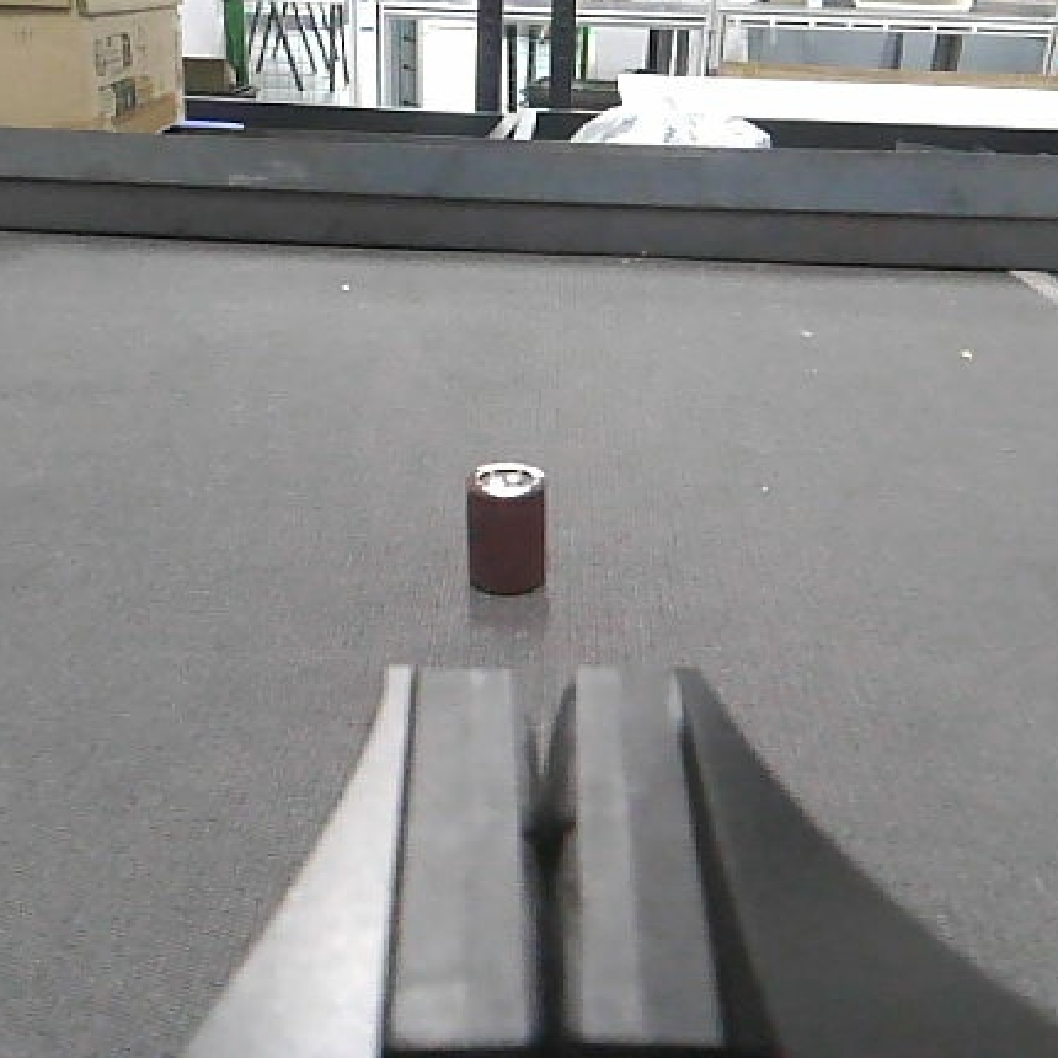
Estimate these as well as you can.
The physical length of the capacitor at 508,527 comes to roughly 5.0 cm.
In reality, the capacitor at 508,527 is 2.8 cm wide.
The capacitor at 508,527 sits 44.6 cm from the camera.
